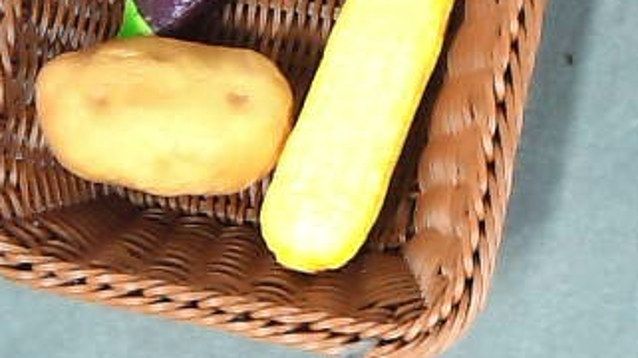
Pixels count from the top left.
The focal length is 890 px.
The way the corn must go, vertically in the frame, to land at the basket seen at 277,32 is up.
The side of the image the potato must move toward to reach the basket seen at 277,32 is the right.
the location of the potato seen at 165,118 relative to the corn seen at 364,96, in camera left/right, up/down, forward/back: 6.8 cm left, 0.9 cm down and 0.8 cm back
